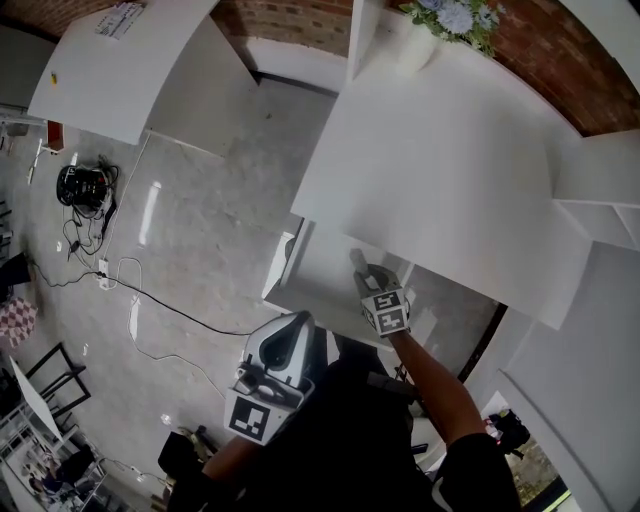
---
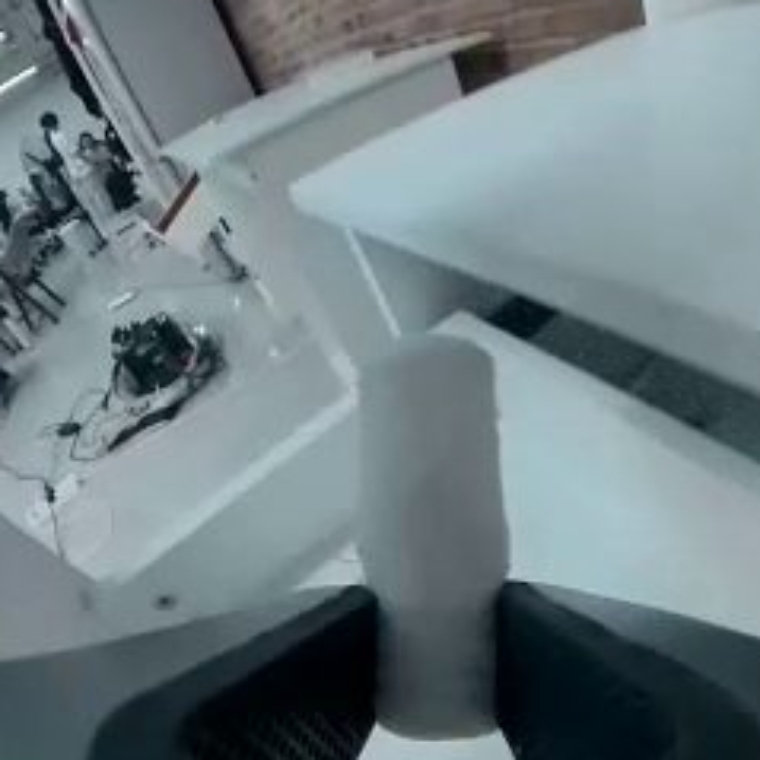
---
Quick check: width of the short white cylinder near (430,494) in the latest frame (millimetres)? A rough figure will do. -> 34
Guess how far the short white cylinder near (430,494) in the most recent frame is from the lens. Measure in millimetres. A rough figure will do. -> 102
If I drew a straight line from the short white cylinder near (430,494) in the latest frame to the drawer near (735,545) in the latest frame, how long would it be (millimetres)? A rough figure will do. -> 164
